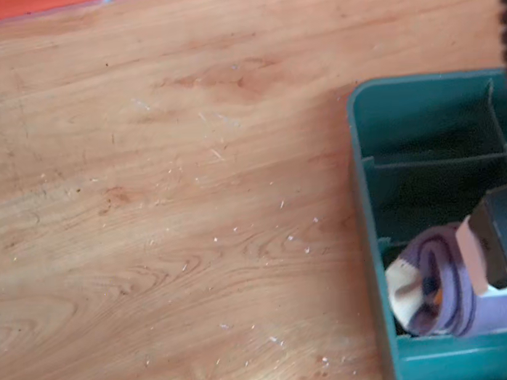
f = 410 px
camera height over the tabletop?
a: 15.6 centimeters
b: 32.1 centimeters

b

